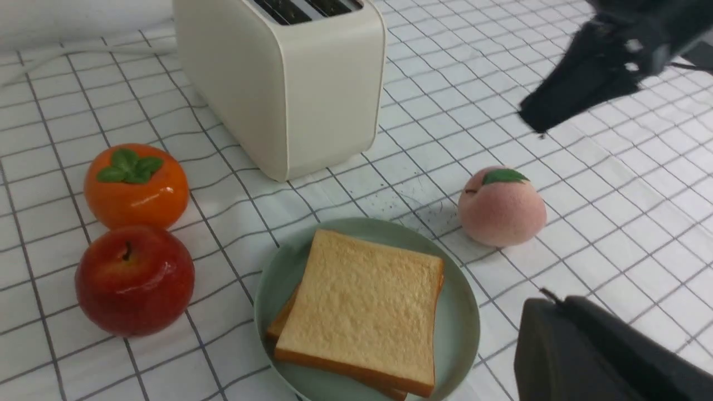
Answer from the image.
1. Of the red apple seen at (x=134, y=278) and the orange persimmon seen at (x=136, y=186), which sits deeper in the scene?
orange persimmon
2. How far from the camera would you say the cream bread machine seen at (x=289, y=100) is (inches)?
16.3
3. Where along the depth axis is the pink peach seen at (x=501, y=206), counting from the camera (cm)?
43.3
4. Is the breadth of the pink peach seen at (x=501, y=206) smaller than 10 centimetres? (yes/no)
Yes.
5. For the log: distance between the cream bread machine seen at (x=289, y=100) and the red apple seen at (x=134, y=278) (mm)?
181
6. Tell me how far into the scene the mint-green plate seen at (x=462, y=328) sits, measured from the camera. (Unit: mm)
415
